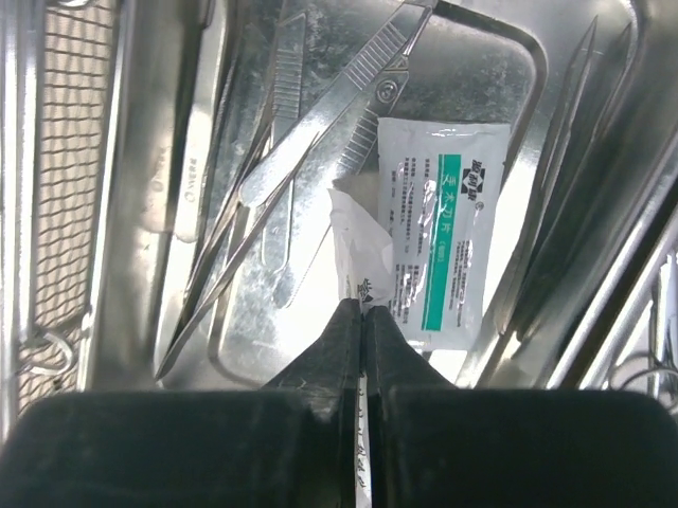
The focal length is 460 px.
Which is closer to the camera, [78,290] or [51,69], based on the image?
[51,69]

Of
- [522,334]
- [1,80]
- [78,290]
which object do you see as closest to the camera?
[1,80]

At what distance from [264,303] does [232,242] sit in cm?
2.9

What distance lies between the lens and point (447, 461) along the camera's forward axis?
3.0 centimetres

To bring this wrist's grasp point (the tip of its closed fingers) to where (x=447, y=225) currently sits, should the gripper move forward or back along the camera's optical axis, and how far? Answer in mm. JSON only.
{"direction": "forward", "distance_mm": 21}

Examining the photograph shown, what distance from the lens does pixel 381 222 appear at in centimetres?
17.4

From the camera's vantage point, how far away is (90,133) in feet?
0.446

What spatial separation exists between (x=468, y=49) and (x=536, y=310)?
10.3 cm

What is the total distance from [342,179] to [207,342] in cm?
9.7

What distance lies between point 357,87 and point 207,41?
5.6cm

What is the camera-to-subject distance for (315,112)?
17.1cm

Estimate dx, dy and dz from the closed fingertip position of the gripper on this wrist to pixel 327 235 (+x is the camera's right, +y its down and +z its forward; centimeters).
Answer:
(-1.3, -2.7, 3.6)

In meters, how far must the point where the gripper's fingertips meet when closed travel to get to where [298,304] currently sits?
0.055

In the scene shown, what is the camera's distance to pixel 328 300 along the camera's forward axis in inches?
7.65

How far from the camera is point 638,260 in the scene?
0.430 ft

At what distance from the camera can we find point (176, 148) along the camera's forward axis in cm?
18.0

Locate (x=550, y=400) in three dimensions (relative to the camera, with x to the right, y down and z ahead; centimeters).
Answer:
(1.6, 1.1, 3.3)

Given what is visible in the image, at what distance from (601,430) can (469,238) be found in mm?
147

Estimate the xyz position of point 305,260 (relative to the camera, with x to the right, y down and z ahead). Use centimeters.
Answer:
(-1.3, 0.3, 19.0)

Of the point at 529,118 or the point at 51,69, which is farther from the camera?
the point at 529,118

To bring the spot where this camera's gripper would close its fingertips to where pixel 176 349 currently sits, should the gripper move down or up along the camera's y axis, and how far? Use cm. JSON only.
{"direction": "down", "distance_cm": 2.4}

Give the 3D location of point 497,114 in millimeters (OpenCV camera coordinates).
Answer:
(58, -50, 162)

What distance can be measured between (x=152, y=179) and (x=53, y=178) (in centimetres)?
5.5

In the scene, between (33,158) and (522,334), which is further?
(522,334)

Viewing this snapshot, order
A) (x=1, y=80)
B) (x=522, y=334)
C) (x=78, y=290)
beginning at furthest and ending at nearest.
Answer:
(x=522, y=334)
(x=78, y=290)
(x=1, y=80)

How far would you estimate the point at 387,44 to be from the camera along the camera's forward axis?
0.162 m

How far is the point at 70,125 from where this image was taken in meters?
0.130
